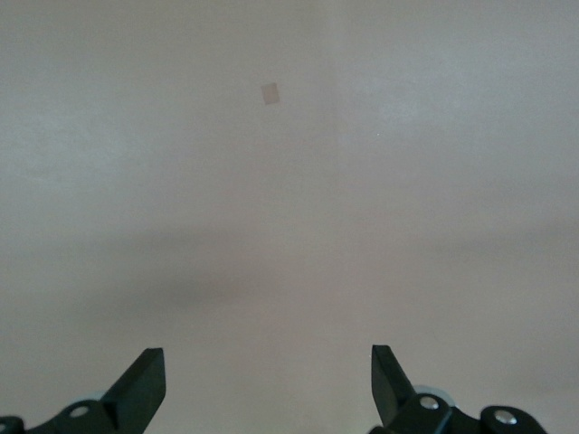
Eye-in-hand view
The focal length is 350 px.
estimated depth of point column 429, row 83: 21.0 inches.
estimated depth of point column 249, row 97: 21.0 inches.
estimated depth of point column 329, row 70: 20.8 inches.
estimated depth of point column 317, row 416: 25.2 inches.
estimated depth of point column 358, row 230: 22.7 inches.
estimated depth of point column 73, row 17: 20.1 inches.
point column 374, row 79 depth (from camera): 20.9 inches.
